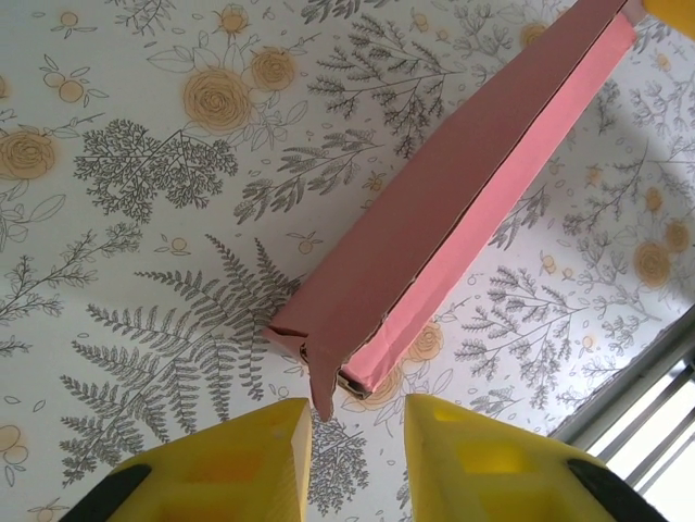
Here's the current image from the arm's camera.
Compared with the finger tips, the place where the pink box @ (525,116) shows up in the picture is higher.
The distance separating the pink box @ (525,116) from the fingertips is 127 mm.
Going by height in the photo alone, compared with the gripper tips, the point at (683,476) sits lower.
